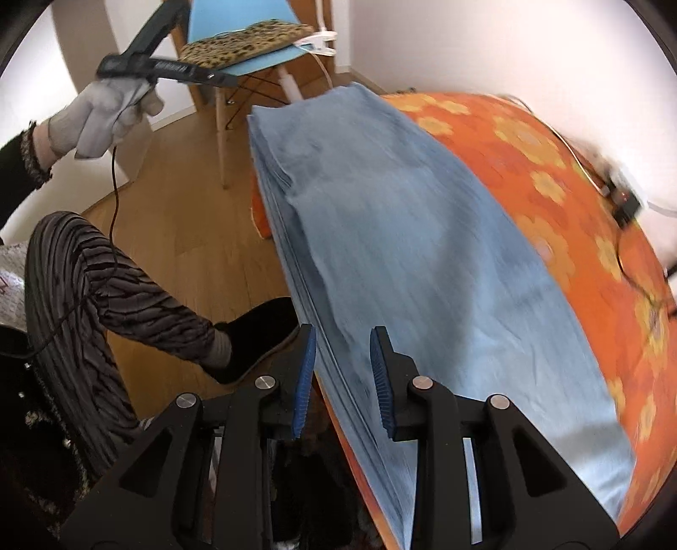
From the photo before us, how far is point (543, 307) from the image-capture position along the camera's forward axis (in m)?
0.192

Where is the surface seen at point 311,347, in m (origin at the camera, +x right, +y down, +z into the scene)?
(-0.012, 0.032, 0.106)

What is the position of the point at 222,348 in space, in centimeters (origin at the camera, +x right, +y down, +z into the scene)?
(-23.7, 15.4, 47.9)

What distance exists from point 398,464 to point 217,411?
0.150 m

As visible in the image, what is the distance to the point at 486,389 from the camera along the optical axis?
16.9cm

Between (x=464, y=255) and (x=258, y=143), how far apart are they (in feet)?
0.987

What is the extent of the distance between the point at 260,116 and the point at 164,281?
569 mm

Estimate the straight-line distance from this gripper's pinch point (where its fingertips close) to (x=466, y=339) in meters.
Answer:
0.120

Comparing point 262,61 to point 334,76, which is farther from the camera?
point 334,76

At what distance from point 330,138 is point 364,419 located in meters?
0.324

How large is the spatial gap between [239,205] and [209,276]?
0.250m

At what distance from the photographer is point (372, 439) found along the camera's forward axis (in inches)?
6.34

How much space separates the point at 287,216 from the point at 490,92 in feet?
2.226

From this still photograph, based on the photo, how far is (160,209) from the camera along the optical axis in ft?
2.635

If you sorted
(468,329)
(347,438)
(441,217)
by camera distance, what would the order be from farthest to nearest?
1. (441,217)
2. (468,329)
3. (347,438)

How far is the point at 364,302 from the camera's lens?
21.3 centimetres

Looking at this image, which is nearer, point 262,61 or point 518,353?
point 518,353

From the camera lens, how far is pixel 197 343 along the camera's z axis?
16.34 inches

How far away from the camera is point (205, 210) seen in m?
0.772

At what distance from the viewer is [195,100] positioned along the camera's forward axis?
1.162 meters

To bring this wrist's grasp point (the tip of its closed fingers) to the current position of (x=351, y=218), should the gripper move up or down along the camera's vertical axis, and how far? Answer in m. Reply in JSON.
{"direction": "up", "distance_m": 0.089}

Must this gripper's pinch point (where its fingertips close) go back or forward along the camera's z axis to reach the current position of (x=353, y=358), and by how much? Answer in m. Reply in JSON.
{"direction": "forward", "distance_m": 0.063}

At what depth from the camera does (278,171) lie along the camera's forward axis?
0.938 feet

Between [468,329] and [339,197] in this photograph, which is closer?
[468,329]

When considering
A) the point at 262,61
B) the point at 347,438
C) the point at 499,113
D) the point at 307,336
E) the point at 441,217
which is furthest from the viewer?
the point at 262,61

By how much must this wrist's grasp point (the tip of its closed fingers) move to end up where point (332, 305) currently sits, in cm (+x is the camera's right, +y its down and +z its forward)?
(-0.6, -0.9, 8.4)

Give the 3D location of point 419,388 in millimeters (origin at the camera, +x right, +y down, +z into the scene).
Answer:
(25, 36, 74)
